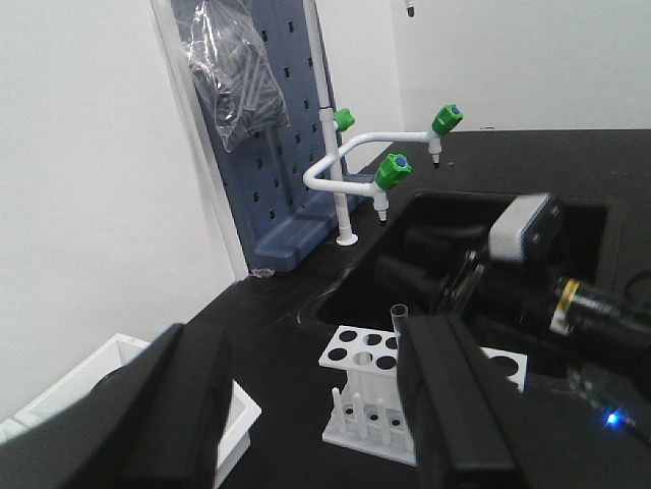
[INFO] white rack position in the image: column 378, row 392
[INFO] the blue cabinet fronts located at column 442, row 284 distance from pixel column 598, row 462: Not found.
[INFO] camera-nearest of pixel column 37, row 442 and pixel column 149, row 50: Pixel column 37, row 442.
